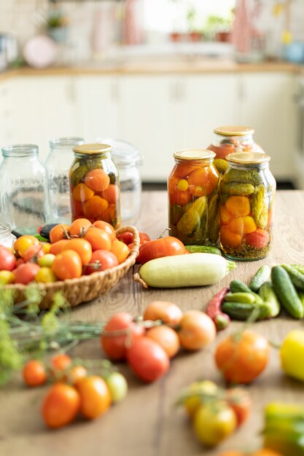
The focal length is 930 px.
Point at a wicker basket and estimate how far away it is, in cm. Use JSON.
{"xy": [85, 282], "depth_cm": 155.0}
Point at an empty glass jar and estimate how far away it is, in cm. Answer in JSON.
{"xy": [60, 177], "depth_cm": 203.3}
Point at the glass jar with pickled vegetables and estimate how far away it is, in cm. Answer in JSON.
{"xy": [246, 206], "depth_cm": 173.8}
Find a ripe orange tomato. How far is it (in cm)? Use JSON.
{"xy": [242, 356], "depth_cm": 135.8}
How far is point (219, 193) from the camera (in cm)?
177.8
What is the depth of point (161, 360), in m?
1.367
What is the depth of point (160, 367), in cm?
136.6
